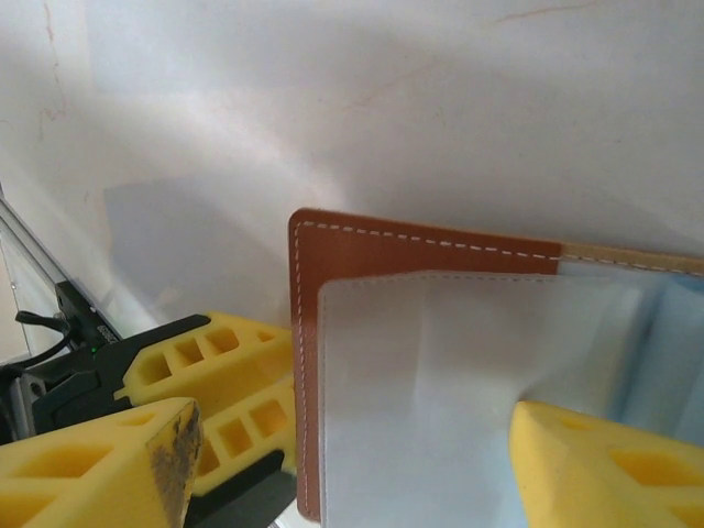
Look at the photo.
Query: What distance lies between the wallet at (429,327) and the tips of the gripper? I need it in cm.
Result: 2.6cm.
